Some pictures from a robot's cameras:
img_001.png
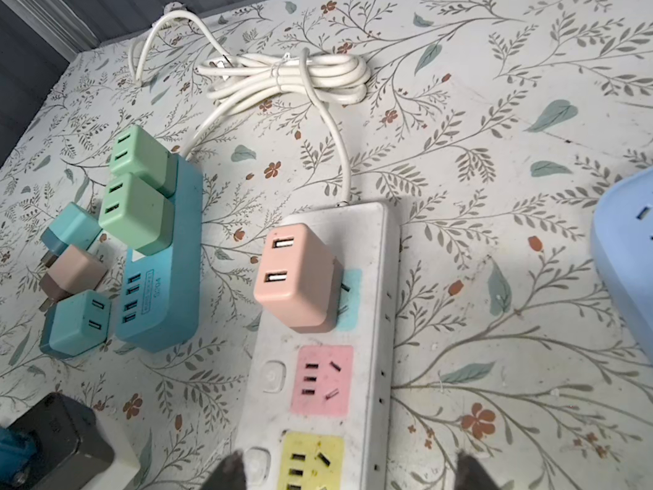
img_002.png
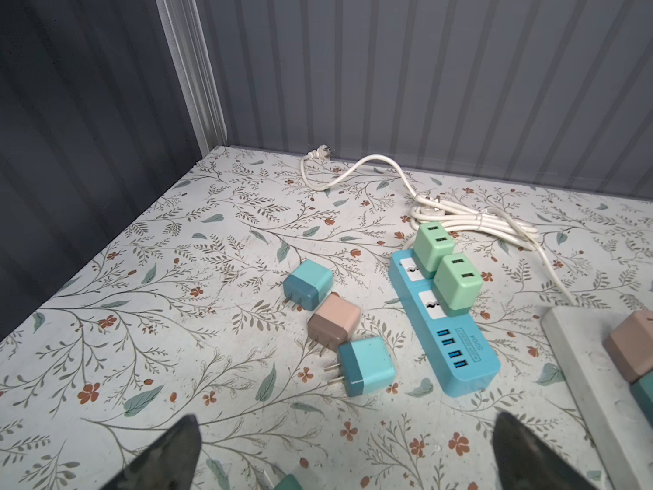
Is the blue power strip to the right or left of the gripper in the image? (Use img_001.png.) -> Left.
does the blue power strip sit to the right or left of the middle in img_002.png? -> Right.
